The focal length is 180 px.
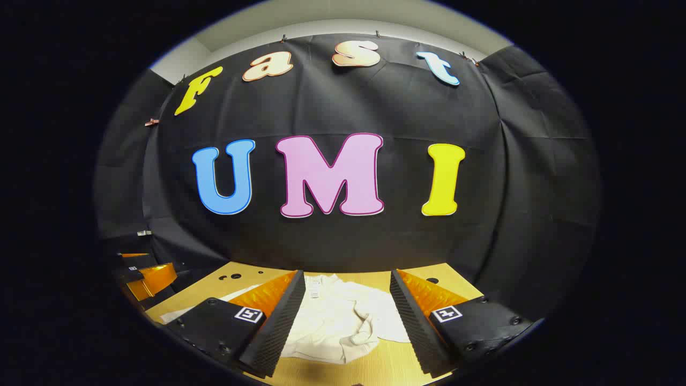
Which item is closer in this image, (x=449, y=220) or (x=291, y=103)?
(x=291, y=103)

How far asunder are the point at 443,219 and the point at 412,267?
0.294 m

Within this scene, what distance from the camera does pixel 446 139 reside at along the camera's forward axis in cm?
55.9

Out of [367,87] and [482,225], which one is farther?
[482,225]

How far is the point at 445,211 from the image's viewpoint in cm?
62.0

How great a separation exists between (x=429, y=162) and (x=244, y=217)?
0.761m

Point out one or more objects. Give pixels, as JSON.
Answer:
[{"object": "bunched sleeve", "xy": [362, 330]}]

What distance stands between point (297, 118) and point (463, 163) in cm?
67.7

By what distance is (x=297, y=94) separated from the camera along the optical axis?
1.663 ft

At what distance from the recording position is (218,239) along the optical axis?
0.625 m

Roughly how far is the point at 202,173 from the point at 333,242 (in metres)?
0.623

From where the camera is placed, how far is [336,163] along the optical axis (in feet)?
1.831

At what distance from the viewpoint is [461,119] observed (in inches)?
21.37

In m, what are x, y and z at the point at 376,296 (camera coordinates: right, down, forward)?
(0.113, 0.396, 0.508)

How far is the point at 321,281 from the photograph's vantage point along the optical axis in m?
0.632

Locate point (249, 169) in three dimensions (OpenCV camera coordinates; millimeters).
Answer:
(-342, -117, 547)

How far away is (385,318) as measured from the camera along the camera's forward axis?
0.380 meters

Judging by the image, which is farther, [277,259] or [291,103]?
[277,259]
